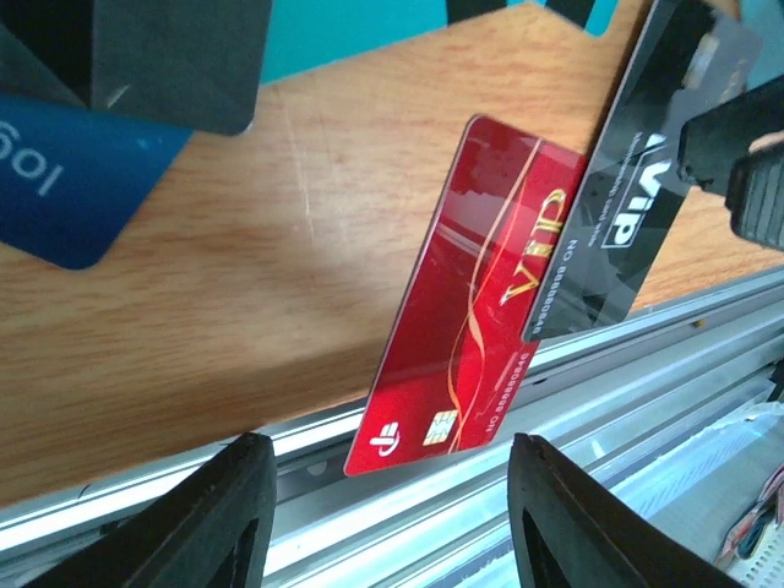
After rotating the picture a whole turn, is the red card at (456, 360) on the left or right of the black card at (692, 58)? Answer: left
If the black card at (692, 58) were shoved to the right across the picture, would it head toward the edge or the middle? Answer: the edge
